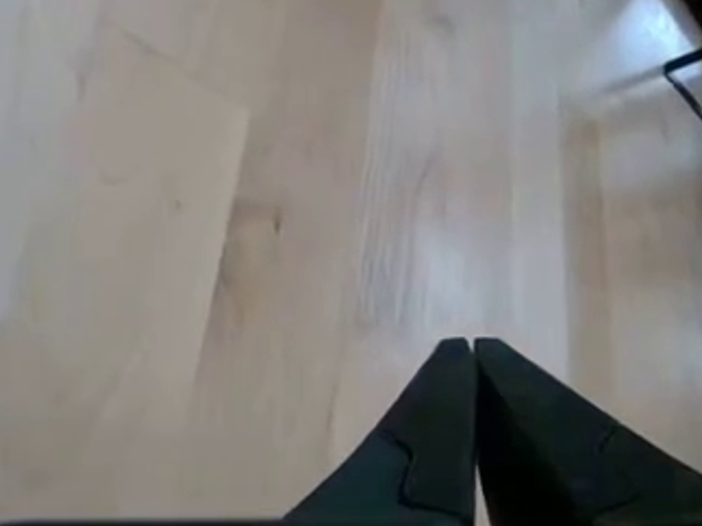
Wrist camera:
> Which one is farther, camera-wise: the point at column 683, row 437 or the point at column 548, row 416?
the point at column 683, row 437
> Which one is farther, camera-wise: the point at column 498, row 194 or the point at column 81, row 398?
the point at column 498, row 194
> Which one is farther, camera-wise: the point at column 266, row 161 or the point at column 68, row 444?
the point at column 266, row 161
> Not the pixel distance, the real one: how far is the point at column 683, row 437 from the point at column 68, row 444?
roughly 14.3 in
